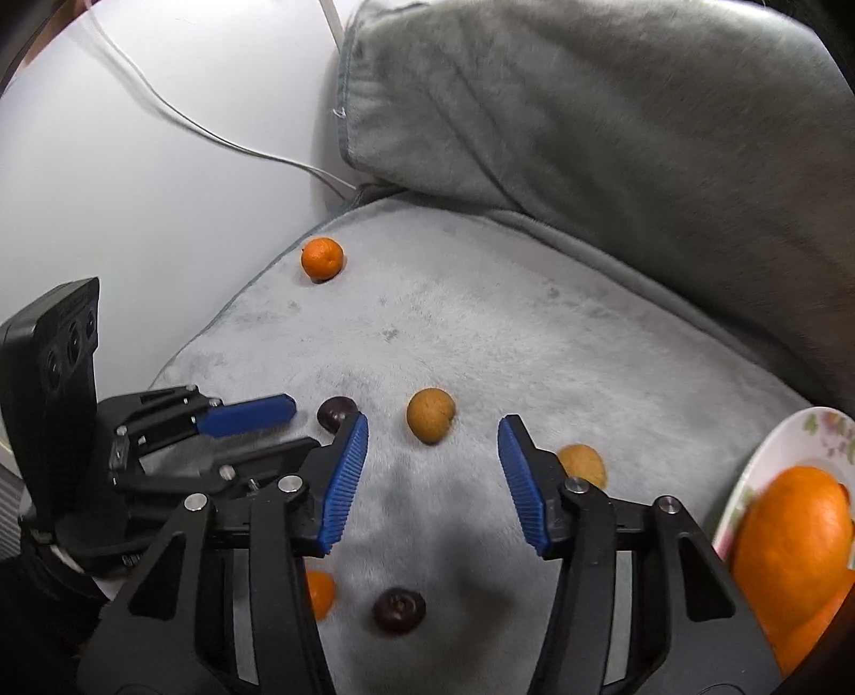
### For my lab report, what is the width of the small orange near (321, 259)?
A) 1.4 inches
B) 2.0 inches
A

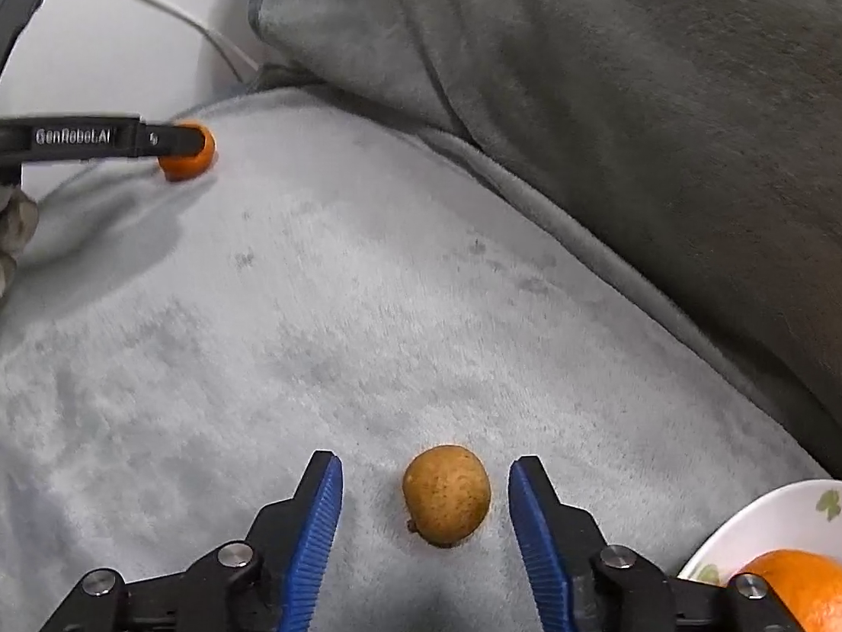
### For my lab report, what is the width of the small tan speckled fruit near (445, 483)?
1.0 inches.

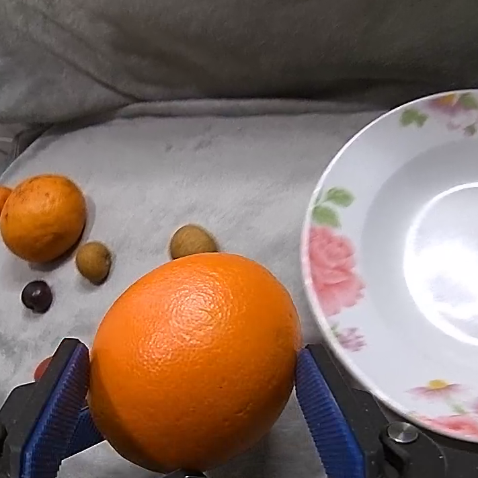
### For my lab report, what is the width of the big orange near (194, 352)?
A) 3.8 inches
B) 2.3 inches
B

